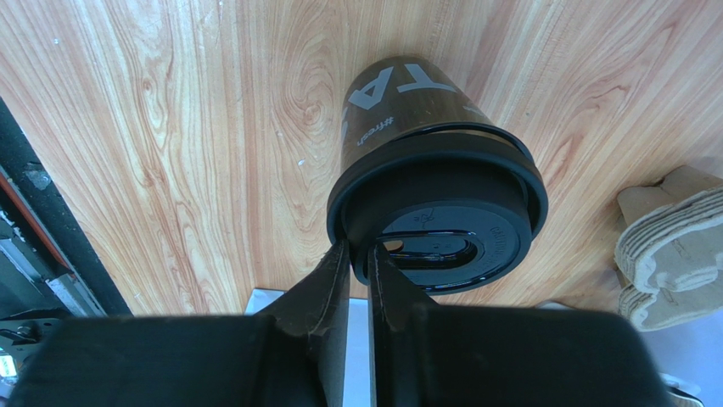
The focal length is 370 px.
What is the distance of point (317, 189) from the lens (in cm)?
27.3

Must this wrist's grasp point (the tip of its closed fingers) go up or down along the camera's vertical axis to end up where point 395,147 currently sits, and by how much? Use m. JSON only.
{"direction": "up", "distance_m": 0.036}

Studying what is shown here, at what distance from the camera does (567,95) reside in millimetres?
241

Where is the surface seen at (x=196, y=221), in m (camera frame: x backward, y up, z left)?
(-0.280, -0.016, 0.123)

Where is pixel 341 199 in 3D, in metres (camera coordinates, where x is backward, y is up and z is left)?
(-0.139, 0.001, 0.006)

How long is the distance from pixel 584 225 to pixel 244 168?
1.041 ft

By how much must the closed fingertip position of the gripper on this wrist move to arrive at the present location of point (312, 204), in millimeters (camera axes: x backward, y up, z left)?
(-134, 15, 34)

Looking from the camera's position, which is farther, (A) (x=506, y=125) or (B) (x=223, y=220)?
(B) (x=223, y=220)

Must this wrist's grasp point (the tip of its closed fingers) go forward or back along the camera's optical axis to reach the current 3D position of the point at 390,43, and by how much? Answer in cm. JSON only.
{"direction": "forward", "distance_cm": 5.2}

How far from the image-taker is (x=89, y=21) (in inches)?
6.85

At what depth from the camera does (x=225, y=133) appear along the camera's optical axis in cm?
22.8

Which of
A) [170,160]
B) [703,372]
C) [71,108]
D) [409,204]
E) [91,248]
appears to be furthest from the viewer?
[703,372]

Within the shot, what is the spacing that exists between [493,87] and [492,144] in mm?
122

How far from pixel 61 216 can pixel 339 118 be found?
0.233 meters

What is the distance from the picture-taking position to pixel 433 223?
0.133m

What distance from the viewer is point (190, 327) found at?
3.3 cm

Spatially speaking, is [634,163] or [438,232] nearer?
[438,232]

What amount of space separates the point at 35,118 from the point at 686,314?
586mm

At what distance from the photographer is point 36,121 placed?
206 millimetres

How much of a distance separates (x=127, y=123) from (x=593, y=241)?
1.381 ft

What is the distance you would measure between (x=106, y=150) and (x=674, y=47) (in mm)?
359

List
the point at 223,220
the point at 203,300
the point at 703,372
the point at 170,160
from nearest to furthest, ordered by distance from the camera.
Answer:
the point at 170,160, the point at 223,220, the point at 203,300, the point at 703,372

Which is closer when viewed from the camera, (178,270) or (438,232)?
(438,232)

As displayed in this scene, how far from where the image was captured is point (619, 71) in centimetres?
23.3

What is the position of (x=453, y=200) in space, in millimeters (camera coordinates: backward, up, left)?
(-121, 0, -32)

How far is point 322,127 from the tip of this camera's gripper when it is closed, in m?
0.109

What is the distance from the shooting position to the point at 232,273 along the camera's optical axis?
333mm
